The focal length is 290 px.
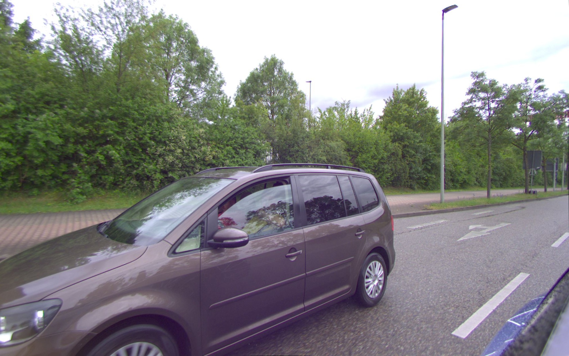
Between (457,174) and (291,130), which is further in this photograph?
(457,174)

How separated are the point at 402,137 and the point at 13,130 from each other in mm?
27056

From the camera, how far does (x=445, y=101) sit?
16.1 m

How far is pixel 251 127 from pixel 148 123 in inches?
229

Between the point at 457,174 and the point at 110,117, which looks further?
the point at 457,174

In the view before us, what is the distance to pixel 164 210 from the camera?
336 cm

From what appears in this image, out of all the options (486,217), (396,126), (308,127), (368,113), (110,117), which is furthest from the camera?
(396,126)

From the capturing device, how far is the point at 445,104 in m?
16.1

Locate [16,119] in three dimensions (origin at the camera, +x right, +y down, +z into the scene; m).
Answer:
(-9.58, -1.92, 10.66)

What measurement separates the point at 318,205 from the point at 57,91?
1311cm

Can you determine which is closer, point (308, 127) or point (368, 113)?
point (308, 127)

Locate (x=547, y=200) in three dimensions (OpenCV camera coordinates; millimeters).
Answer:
(18770, 1790, 20724)

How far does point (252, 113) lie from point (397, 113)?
18.2 m

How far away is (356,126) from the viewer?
964 inches

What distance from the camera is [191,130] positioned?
47.9 ft

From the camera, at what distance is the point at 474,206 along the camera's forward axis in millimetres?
15670

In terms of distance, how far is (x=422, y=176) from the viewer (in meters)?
28.8

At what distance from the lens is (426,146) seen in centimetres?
2798

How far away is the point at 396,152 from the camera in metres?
25.4

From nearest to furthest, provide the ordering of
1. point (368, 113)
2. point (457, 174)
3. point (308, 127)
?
point (308, 127), point (368, 113), point (457, 174)

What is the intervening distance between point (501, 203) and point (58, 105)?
2346 centimetres

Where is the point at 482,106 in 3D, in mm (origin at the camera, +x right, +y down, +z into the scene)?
(12966, -4255, 18961)

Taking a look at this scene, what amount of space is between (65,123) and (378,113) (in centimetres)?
2568
